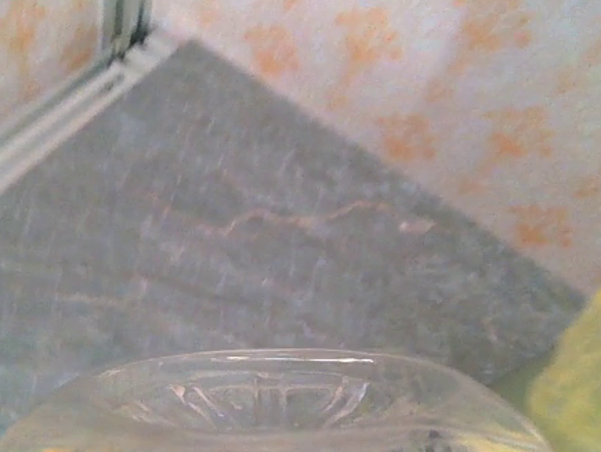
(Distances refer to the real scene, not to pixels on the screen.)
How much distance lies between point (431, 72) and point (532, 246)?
0.619 ft

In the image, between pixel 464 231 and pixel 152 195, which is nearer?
pixel 152 195

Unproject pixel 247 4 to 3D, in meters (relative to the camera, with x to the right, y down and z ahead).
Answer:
(-0.046, -0.191, 0.477)

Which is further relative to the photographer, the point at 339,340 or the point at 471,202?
the point at 471,202

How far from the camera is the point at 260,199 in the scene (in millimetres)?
448

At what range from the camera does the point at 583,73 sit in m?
0.394

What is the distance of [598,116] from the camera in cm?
40.7

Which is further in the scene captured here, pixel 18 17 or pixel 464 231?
pixel 464 231

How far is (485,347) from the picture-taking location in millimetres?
444

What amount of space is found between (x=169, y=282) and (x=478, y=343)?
251mm

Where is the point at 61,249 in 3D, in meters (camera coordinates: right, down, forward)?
(-0.167, 0.016, 0.369)

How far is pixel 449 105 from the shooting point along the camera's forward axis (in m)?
0.454

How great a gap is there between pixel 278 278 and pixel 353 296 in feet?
0.202

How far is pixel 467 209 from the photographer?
512 millimetres

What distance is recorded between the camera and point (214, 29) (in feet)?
1.672

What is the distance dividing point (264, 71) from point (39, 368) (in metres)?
0.328

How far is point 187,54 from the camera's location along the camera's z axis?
1.679 feet
